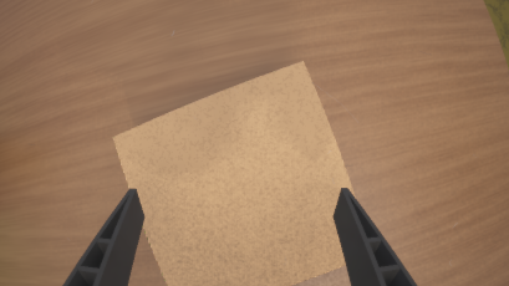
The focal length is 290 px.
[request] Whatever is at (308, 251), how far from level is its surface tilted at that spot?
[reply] Approx. 0°.
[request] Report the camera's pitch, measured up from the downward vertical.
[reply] Approx. 4°.
